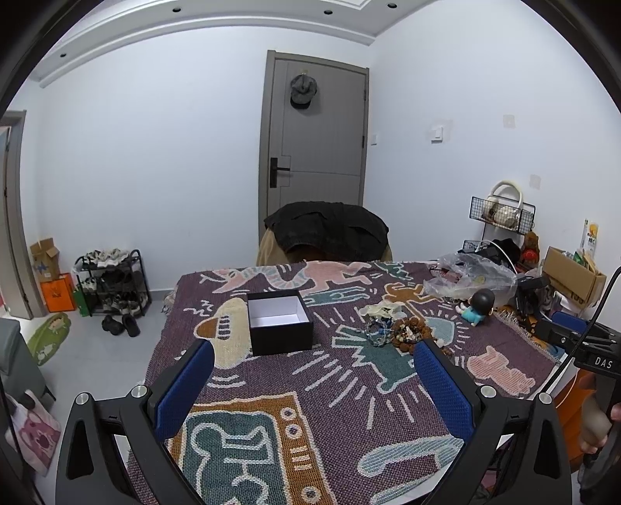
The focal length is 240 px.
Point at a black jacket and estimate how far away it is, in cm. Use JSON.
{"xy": [348, 232], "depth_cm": 90.3}
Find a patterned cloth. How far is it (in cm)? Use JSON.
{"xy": [339, 421], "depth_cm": 26.5}
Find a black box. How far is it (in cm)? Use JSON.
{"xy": [272, 333], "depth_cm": 36.5}
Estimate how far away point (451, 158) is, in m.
1.01
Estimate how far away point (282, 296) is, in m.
0.47
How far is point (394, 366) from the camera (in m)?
0.36
